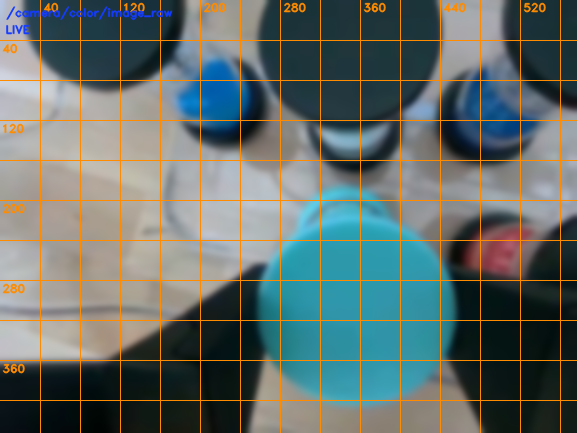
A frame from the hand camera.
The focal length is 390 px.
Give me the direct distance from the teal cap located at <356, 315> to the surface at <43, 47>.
around 11.3 centimetres
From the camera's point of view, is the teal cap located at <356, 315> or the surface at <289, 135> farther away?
the surface at <289, 135>
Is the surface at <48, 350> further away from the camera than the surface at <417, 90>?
yes
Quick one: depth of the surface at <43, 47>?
around 11.5 centimetres
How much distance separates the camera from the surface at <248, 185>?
around 21.0 centimetres
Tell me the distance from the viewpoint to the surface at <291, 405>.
around 20.4 centimetres
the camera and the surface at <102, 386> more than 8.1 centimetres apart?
no
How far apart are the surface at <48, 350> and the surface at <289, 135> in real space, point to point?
around 18.3 centimetres
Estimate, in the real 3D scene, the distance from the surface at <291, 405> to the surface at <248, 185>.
around 11.7 centimetres
